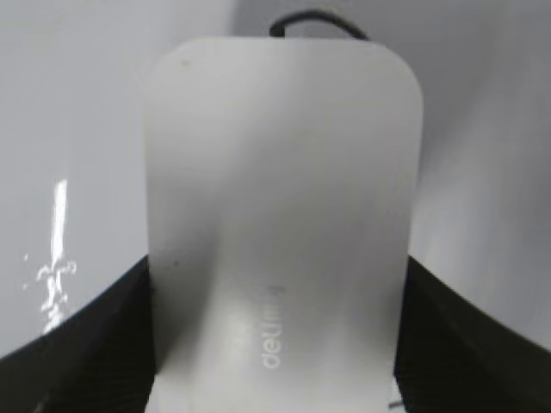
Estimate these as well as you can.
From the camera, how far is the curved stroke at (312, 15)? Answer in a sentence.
The camera is 5.8 inches from the curved stroke at (312, 15).

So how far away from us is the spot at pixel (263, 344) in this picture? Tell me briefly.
Somewhere near 4.2 inches.

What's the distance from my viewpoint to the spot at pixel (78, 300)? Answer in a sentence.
It's roughly 7.4 inches from the lens.

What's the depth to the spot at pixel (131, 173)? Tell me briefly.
Close to 6.7 inches.

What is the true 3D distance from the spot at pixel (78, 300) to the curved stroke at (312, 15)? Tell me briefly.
Looks like 6.1 inches.

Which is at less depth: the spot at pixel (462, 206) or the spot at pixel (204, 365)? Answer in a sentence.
The spot at pixel (204, 365) sits closer.

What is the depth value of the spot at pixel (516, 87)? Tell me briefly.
Looks like 5.6 inches.

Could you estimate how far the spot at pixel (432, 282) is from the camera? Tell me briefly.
3.8 inches, roughly.

